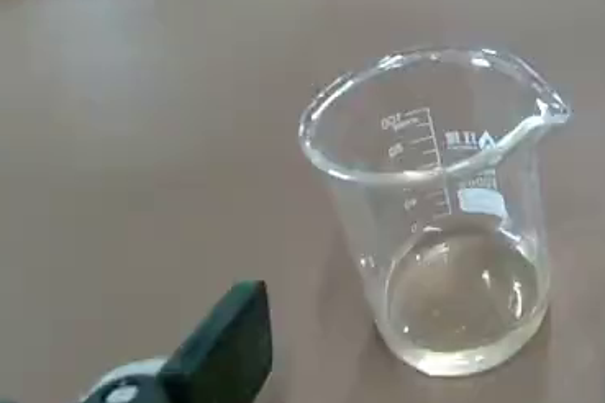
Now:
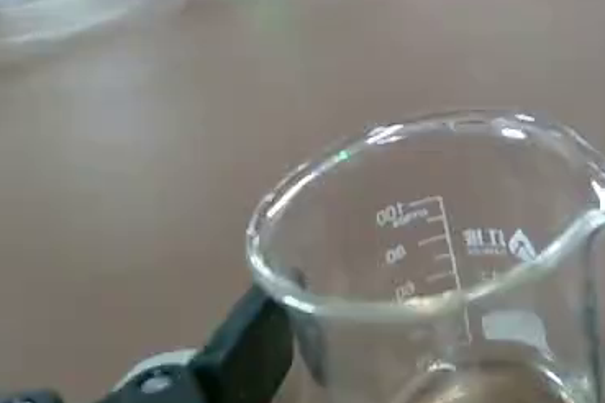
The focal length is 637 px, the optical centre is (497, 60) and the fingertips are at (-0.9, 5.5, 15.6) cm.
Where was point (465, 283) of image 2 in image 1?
[445, 165]
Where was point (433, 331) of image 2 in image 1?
[423, 201]
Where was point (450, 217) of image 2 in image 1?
[434, 123]
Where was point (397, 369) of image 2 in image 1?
[399, 229]
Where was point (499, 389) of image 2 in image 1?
[472, 246]
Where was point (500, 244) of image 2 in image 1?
[472, 142]
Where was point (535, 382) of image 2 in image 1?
[499, 241]
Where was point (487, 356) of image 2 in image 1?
[463, 223]
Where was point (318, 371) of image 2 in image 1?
[347, 224]
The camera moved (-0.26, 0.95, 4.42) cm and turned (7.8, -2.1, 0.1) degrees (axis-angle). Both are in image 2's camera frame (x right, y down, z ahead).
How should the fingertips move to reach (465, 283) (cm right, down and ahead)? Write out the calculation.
In image 1: (445, 165)
Lens distortion: small, but the parallax is too slight for a reliable depth
Depth ≈ 14.3 cm
Right of the camera = (x - centre x) × depth / focal length = (465 - 497) × 14.3 / 637 = -0.7 cm
Down from the camera = (y - centre y) × depth / focal length = (283 - 60) × 14.3 / 637 = 5.0 cm
Offset = (right, down, depth) - fingertips = (-0.7, 5.0, 14.3) - (-0.9, 5.5, 15.6) = (0.2, -0.5, -1.3) cm
Between the fingers? yes
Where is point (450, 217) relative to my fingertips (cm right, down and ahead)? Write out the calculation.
In image 1: (434, 123)
Lens distortion: small
Corrected for the turn = (434, 123) rotated by (-7.8, 2.1, -0.1) degrees = (457, 212)
Shift in x = 457 - 450 = 7 px, too small to triangulate
Depth ≈ 13.7 cm
Right of the camera = (x - centre x) × depth / focal length = (450 - 497) × 13.7 / 637 = -1.0 cm
Down from the camera = (y - centre y) × depth / focal length = (217 - 60) × 13.7 / 637 = 3.4 cm
Offset = (right, down, depth) - fingertips = (-1.0, 3.4, 13.7) - (-0.9, 5.5, 15.6) = (-0.1, -2.1, -1.9) cm
Between the fingers? no
